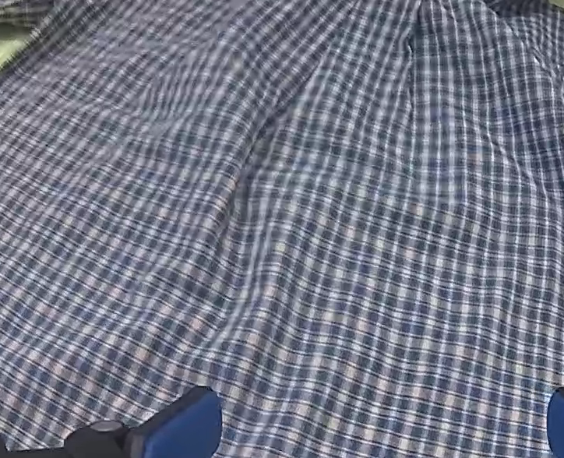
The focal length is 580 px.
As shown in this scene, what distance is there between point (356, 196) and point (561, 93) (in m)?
0.16

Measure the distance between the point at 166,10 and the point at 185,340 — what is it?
26.8cm

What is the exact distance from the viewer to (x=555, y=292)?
283mm

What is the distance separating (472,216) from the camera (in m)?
0.31

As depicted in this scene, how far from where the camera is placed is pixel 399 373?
0.26 meters

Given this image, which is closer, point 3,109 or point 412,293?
point 412,293

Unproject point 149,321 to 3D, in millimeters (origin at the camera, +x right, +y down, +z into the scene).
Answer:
(-64, 43, 269)

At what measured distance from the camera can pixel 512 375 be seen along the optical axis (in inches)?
10.14

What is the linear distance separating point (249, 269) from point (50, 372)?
112mm

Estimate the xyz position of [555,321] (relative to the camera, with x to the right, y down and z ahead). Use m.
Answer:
(0.141, 0.048, 0.274)

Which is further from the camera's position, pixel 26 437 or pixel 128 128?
pixel 128 128

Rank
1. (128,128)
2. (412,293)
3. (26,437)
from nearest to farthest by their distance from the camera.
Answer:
(26,437) → (412,293) → (128,128)

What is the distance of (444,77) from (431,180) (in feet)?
0.29

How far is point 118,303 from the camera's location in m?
0.28

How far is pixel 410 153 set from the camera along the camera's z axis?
0.34 m

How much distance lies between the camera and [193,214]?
29.9 cm

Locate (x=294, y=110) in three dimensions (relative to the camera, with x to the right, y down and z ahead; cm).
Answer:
(0.7, -7.2, 34.6)

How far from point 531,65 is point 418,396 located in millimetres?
243

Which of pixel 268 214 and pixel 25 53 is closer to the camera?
pixel 268 214

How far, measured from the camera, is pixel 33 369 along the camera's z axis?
0.834ft

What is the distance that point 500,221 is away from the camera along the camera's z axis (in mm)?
310

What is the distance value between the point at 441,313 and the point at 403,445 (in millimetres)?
72

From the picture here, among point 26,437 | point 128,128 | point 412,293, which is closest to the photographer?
point 26,437
